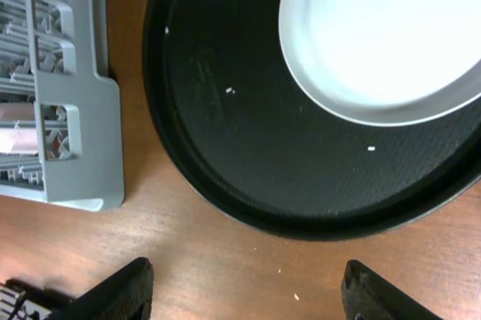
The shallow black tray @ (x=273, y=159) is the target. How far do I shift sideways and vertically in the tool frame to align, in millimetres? Right: 27 millimeters and down: 50 millimeters
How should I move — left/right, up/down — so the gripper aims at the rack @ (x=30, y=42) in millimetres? Left: 221 millimeters and up: 59 millimeters
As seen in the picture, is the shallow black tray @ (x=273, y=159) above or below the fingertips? Above
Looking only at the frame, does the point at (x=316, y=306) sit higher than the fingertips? No
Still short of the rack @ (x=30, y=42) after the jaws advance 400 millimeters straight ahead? No
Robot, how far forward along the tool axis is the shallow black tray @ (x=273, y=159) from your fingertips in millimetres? About 207 millimeters
